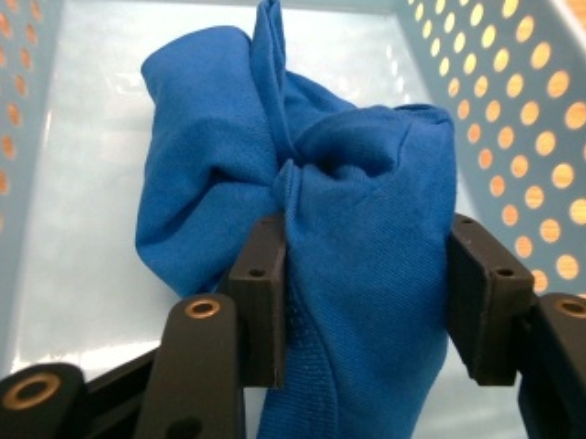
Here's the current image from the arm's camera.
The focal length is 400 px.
[request] Which of these two is further from the camera: pixel (328, 275), pixel (372, 79)?
[reply] pixel (372, 79)
[request] Which of these two is further from the camera: pixel (557, 171), pixel (270, 295)?
[reply] pixel (557, 171)
[request] Which of these two is further from the camera: pixel (306, 152), pixel (471, 88)?
[reply] pixel (471, 88)
[request] Please report the distance between the lens and pixel (354, 280). Report lengths in centimetres. Number only.
[reply] 8
[request] Between pixel (306, 152) and pixel (372, 79), how far is it in centimetres? Number only.
[reply] 15
